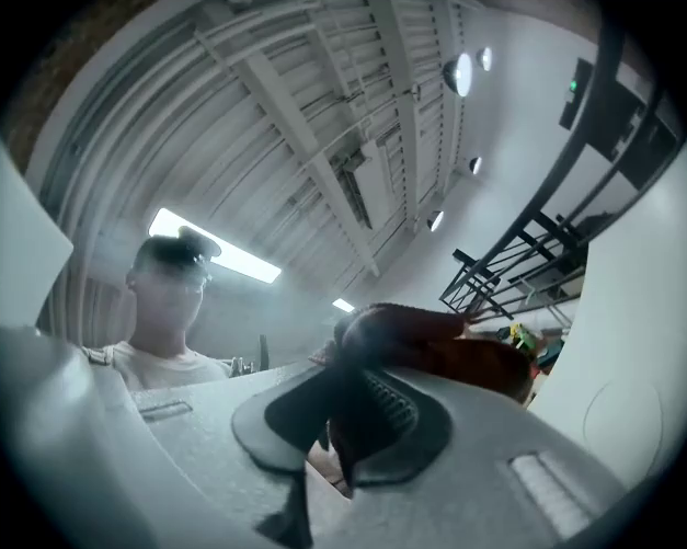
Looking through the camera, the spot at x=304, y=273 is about three hundred three centimetres away.
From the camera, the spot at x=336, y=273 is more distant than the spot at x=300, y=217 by one hundred sixty-seven centimetres.
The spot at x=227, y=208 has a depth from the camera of one hundred forty-five centimetres.
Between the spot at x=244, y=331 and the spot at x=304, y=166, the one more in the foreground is the spot at x=304, y=166.
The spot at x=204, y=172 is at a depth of one hundred nine centimetres.
